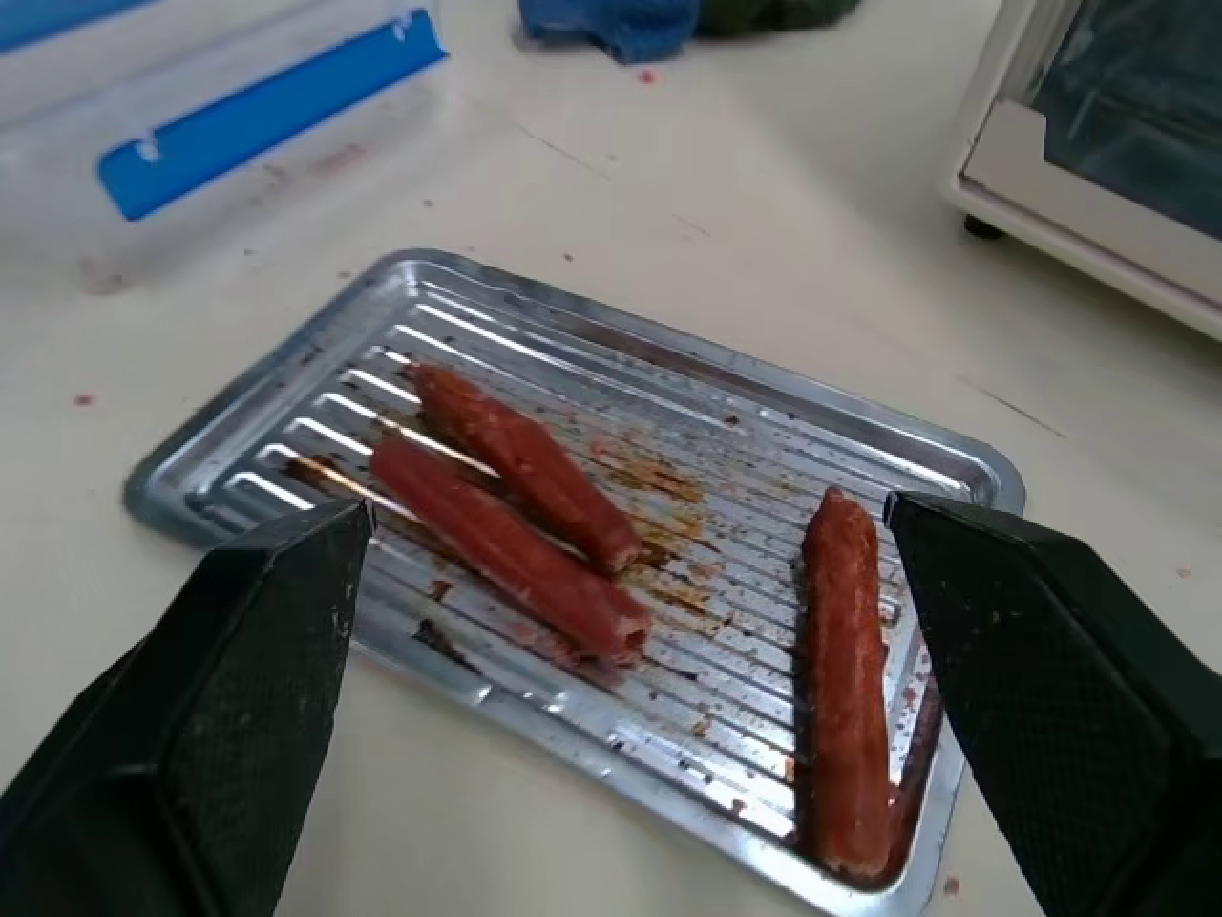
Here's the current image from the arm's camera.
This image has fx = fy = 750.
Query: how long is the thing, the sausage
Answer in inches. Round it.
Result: roughly 4 inches
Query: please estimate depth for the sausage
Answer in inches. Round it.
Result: roughly 7 inches
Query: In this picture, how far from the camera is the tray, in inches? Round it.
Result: roughly 10 inches
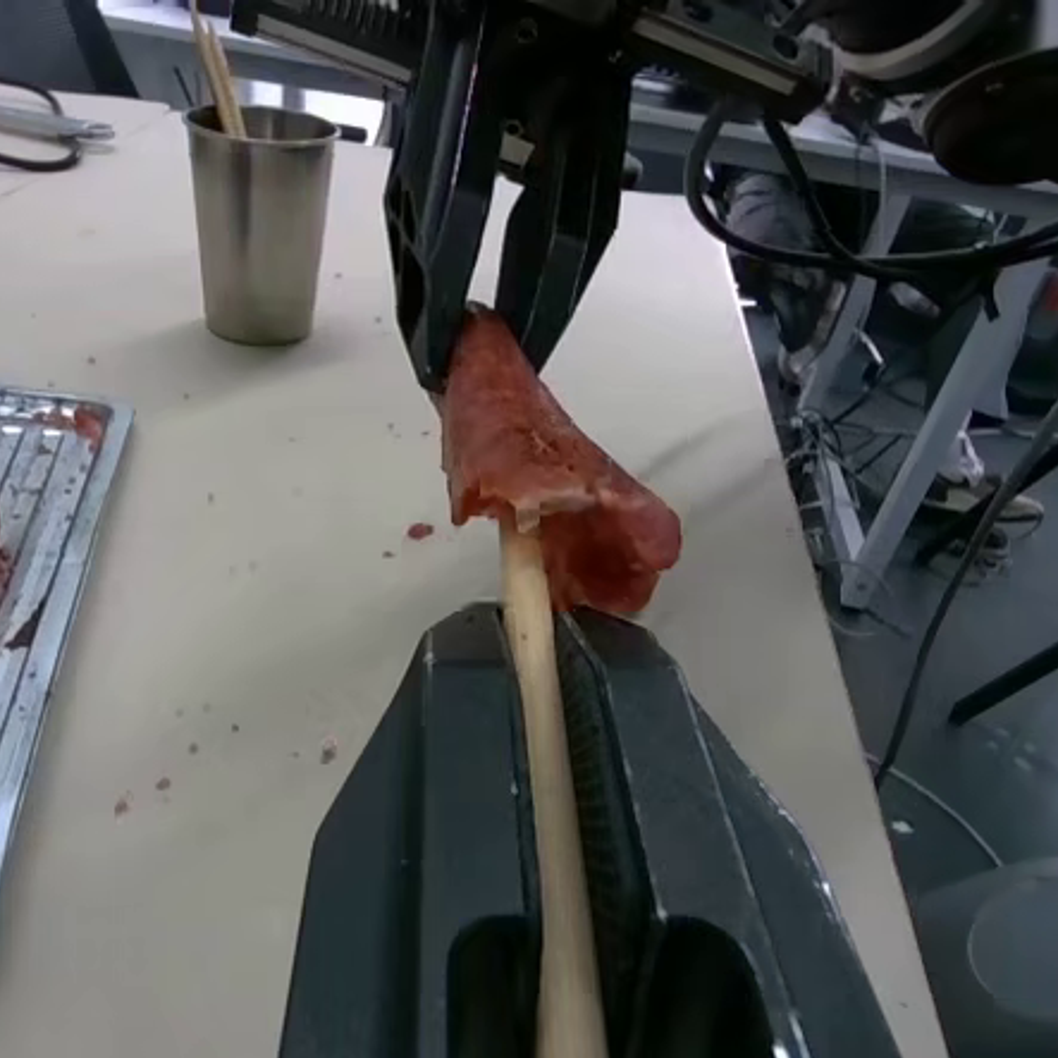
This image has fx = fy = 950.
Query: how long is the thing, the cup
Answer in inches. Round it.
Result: roughly 4 inches
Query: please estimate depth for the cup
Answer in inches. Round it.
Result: roughly 15 inches
